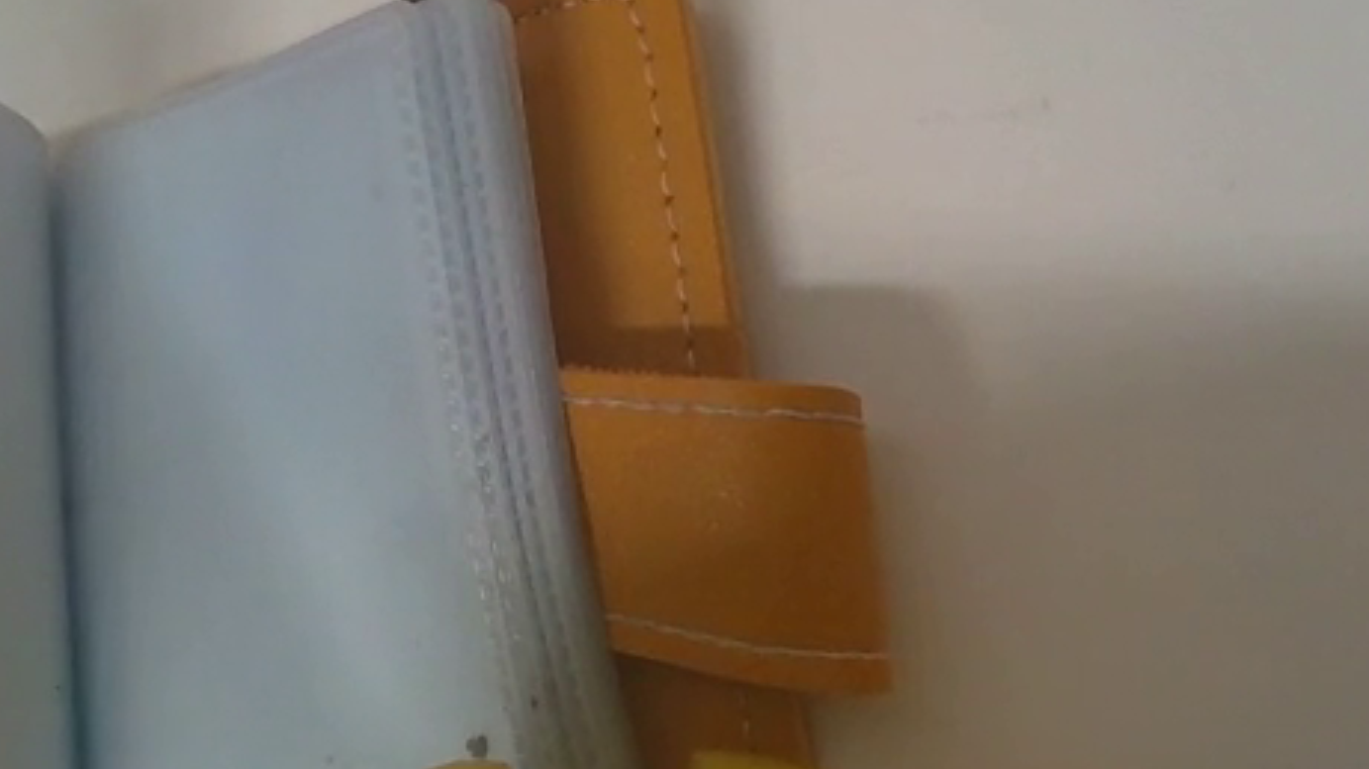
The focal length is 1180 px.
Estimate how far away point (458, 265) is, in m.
0.089
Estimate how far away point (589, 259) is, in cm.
9.3
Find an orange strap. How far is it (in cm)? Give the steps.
Pixel: (732, 524)
Opposite edges: (724, 381), (724, 678)
Size in the image = 678 - 381 = 297 px
Physical size: about 2.1 cm
Distance from the camera = focal length * physical size / size in the image = 1180 * 2.1 / 297 = 8.3 cm
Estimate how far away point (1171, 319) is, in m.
0.084
